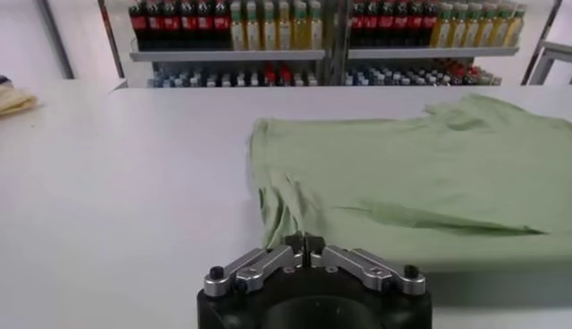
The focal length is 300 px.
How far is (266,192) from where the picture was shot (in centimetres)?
31.1

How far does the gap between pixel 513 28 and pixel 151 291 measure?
186.2 cm

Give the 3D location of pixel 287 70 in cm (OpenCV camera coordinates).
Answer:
(0.6, -51.8, 154.1)

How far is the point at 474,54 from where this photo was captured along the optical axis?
144.6 cm

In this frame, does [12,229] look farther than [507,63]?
No

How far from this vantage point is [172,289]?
0.231m

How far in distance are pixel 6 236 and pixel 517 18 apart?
193.7 centimetres

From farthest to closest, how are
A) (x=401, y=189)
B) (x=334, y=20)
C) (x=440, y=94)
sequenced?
(x=334, y=20), (x=440, y=94), (x=401, y=189)

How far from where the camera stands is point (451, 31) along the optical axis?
140.6 centimetres

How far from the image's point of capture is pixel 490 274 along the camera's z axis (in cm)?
26.1

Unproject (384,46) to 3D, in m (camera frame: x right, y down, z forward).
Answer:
(0.474, -0.587, 1.409)

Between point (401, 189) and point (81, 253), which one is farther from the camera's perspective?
point (401, 189)

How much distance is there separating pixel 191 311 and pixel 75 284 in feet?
0.329

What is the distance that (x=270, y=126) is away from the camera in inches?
18.17

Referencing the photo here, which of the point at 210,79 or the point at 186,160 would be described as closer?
the point at 186,160

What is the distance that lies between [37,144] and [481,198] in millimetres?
586

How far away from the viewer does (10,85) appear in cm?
59.7

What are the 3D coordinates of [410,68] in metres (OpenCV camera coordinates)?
(0.718, -0.581, 1.691)

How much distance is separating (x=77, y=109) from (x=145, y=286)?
45.1cm

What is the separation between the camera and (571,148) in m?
0.430

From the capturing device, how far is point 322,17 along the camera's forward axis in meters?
1.341

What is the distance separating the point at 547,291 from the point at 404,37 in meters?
1.435

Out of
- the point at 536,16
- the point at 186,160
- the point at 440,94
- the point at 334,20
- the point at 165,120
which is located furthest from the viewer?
the point at 536,16
